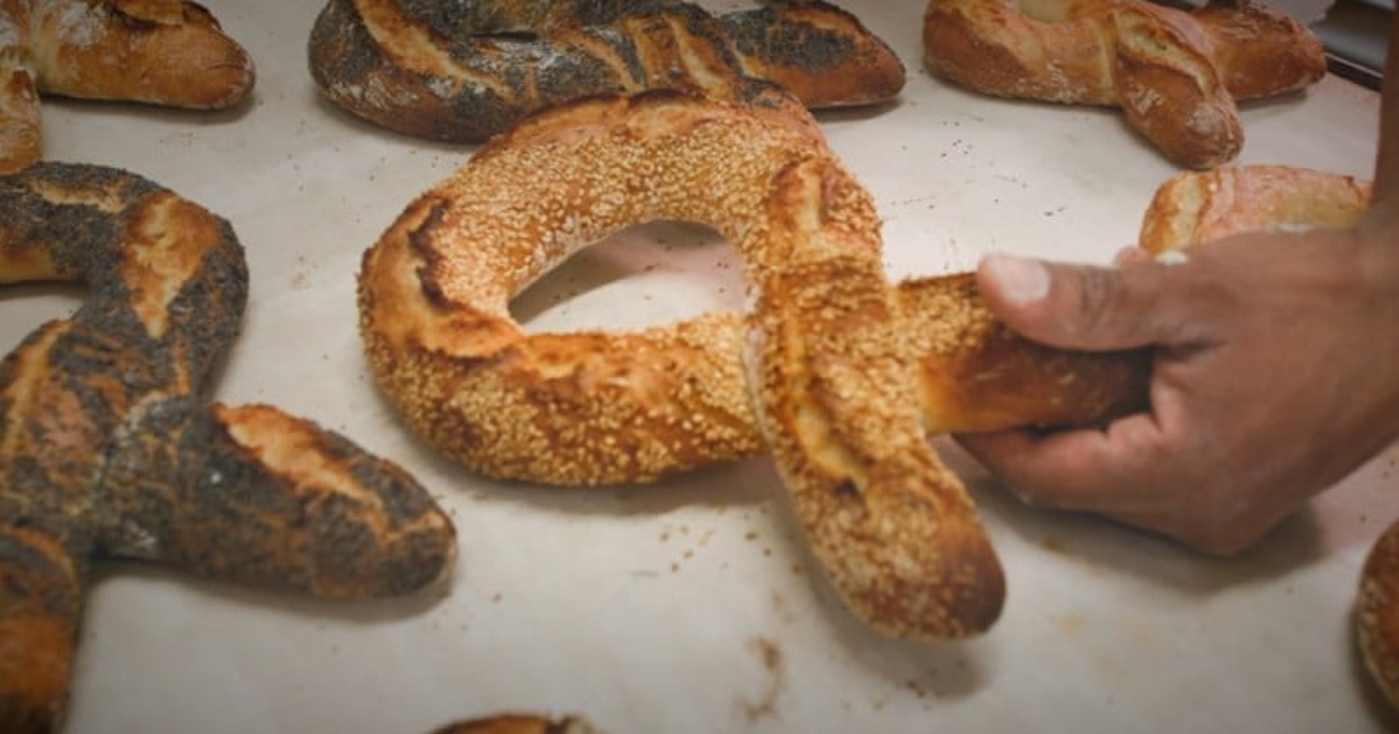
**Question:** Actual length of the golden brown bread loaf at [716, 366], please. Answer in centimeters. Tell me briefly.
**Answer:** Estimated 26.0 cm.

**Question:** What's the depth of the golden brown bread loaf at [716, 366] in this frame in centimeters? Tell me briefly.
**Answer:** 57.5 cm, roughly.

